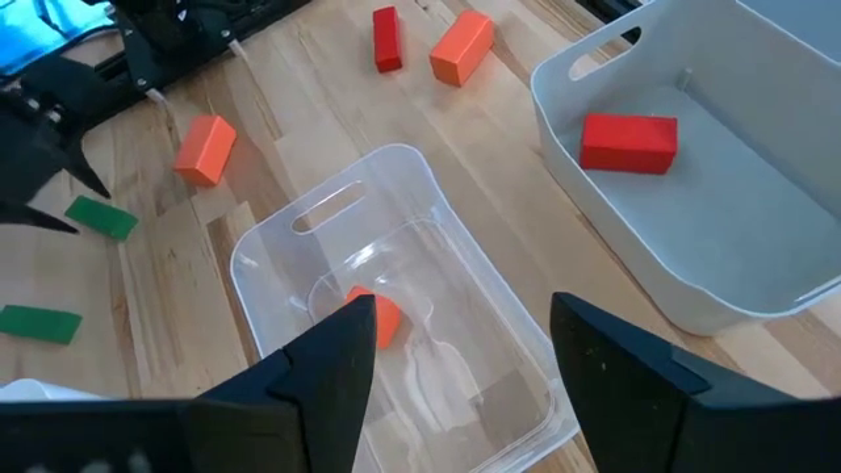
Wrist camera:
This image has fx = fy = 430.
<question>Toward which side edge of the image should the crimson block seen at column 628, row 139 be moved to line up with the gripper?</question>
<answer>left</answer>
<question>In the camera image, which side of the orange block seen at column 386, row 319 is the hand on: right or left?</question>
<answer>right</answer>
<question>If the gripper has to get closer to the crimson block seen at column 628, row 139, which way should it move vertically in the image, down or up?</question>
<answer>up</answer>
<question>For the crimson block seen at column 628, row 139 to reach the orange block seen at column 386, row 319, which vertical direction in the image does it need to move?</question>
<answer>down</answer>
